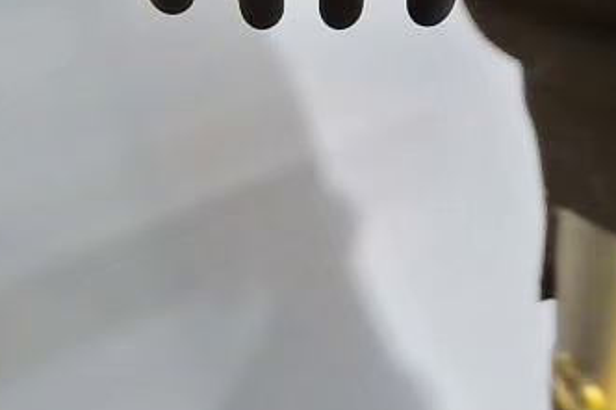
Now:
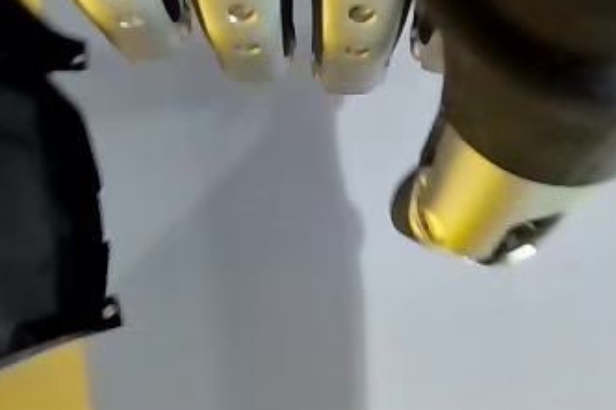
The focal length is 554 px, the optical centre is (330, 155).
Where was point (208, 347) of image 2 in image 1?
out of view
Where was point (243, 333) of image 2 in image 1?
out of view
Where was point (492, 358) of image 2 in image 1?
out of view
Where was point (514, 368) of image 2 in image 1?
out of view
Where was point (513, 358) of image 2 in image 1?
out of view
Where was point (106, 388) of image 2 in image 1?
out of view
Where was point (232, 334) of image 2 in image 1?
out of view
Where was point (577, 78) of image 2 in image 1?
on the gripper
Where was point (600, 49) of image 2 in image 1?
on the gripper
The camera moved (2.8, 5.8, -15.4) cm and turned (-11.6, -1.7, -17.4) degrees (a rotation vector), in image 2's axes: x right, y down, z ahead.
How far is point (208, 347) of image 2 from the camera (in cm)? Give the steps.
Match in image 1: out of view, so can't triangulate
Estimated depth ~ 68.0 cm
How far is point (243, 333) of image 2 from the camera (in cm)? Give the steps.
Match in image 1: out of view, so can't triangulate
Estimated depth ~ 69.4 cm
